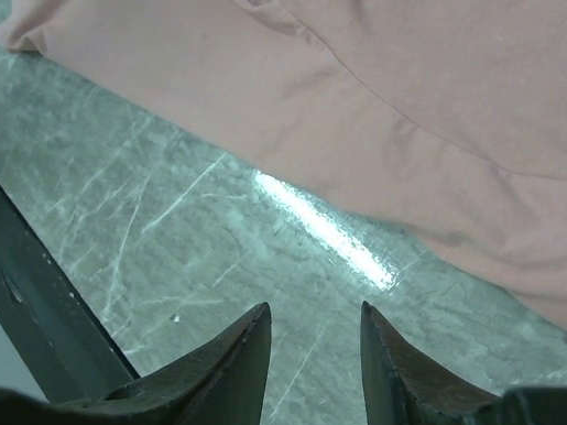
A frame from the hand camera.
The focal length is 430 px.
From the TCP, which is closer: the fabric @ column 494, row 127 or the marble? fabric
